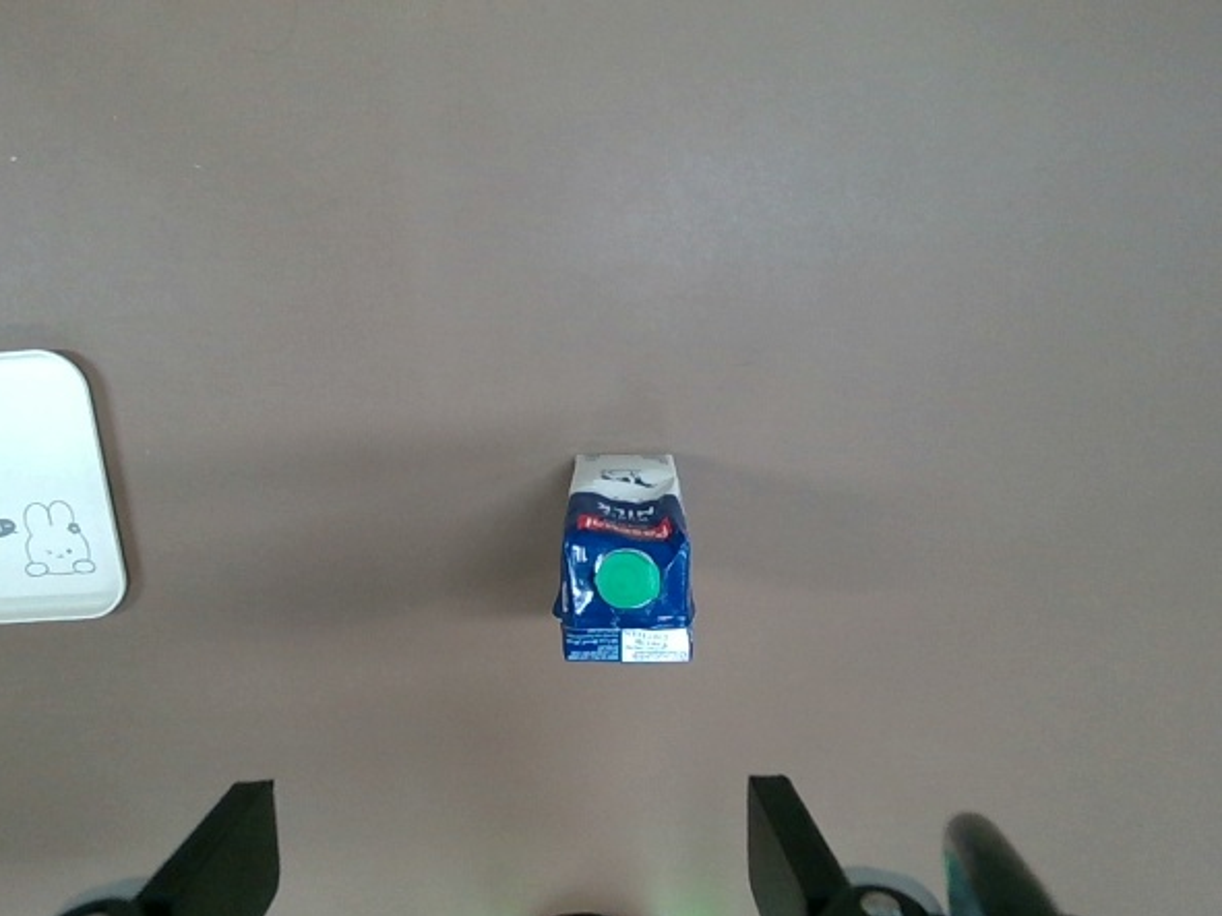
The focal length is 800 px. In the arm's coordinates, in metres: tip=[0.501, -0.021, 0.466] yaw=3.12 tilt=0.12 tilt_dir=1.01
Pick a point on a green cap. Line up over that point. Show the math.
Green cap: pixel (627, 573)
Spot straight below the gripper: (583, 441)
Offset right in the image ≈ 0.030 m
Offset up in the image ≈ -0.040 m
Image right, in the arm's axes = (cos(yaw), sin(yaw)) = (cos(3.12), sin(3.12)) = (-1.000, 0.022)
Image up, in the arm's axes = (-sin(yaw), cos(yaw)) = (-0.022, -1.000)
Move = offset right · image right + offset up · image up = 0.030 · (-1.000, 0.022) + (-0.040) · (-0.022, -1.000) = (-0.029, 0.041) m
New position = tip + move = (0.501, -0.021) + (-0.029, 0.041) = (0.472, 0.020) m
Distance to move = √((-0.029)² + 0.041²) = 0.050 m
Already lined up (within 0.02 m)? 0.050 ≥ 0.02, so no
